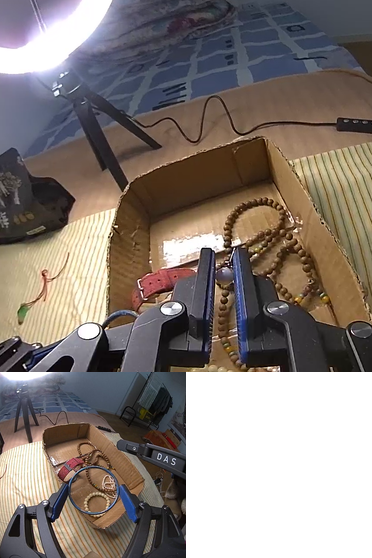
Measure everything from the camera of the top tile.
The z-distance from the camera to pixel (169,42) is 984 millimetres.
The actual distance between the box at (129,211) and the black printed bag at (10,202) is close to 242 millimetres.
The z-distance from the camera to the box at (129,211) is 289 millimetres.
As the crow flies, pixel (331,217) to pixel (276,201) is 59 millimetres.
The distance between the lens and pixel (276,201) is 265 millimetres.
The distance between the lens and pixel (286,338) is 63 millimetres.
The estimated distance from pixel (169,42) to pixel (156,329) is 1106 millimetres.
